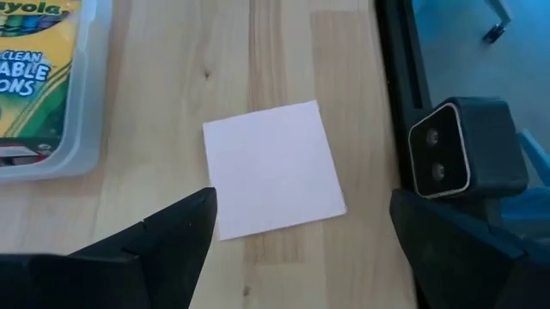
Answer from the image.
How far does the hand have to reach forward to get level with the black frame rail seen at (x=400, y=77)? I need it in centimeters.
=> 10.4
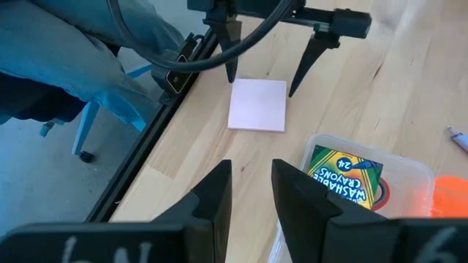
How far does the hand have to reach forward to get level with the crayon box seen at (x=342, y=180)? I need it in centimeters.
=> 11.6
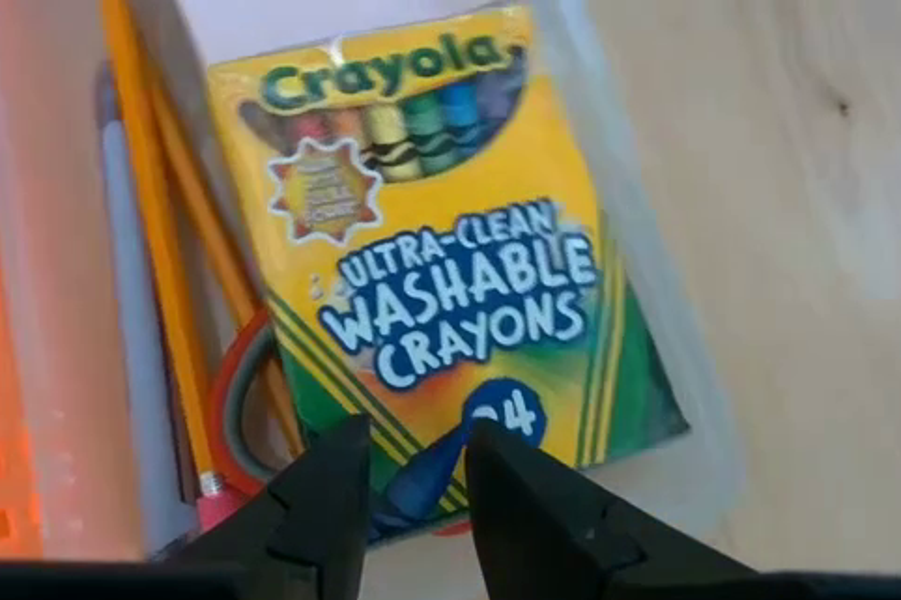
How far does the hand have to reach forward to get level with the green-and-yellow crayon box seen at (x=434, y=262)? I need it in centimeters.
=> 1.6
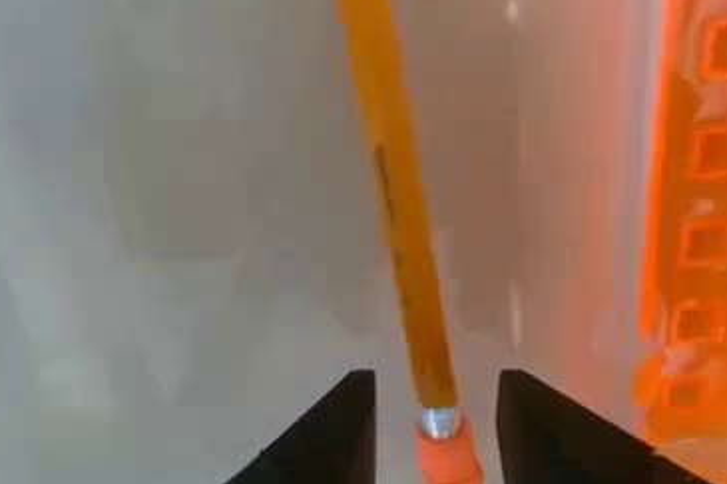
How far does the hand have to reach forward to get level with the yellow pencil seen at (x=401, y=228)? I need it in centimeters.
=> 0.8
